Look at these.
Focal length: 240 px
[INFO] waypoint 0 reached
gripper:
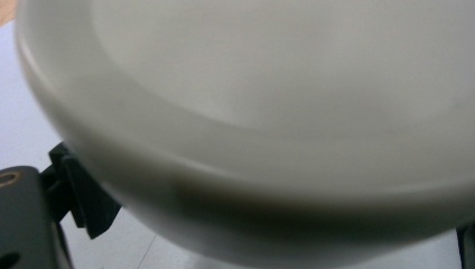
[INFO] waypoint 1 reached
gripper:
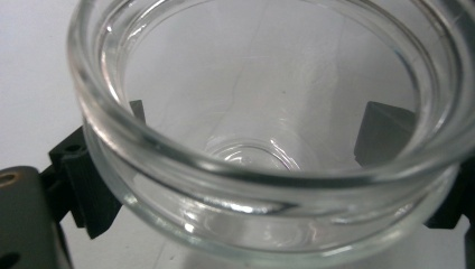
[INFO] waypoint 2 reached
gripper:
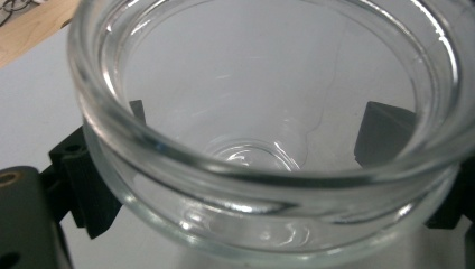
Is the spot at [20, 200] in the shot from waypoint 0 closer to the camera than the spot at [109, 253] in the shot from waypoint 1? yes
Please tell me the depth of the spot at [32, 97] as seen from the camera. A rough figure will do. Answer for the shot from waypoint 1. 8 inches
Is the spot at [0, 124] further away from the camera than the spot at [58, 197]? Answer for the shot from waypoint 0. yes
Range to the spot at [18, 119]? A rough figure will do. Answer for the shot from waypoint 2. 8 inches
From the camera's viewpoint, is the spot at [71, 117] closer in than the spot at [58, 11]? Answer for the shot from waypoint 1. yes
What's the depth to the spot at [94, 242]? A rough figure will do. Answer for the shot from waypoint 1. 6 inches
